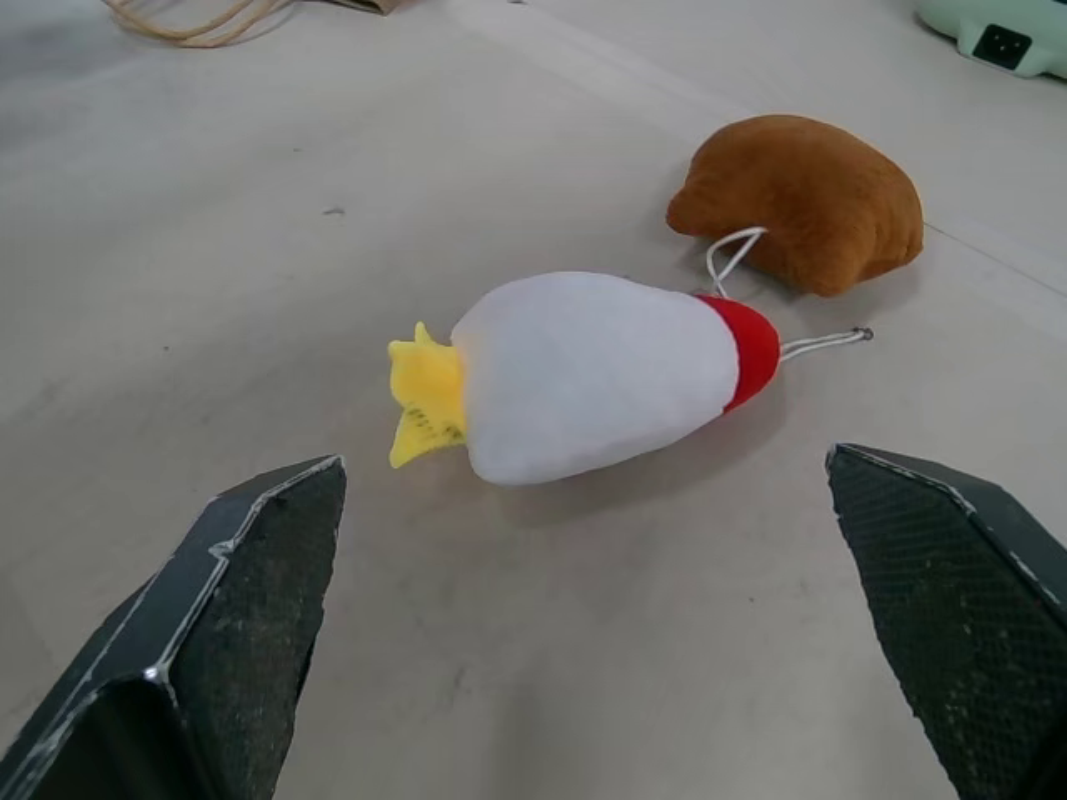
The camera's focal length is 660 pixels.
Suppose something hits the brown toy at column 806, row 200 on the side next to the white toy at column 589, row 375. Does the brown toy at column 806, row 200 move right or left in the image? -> Right
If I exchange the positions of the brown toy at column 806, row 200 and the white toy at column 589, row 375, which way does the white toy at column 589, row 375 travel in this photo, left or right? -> Right
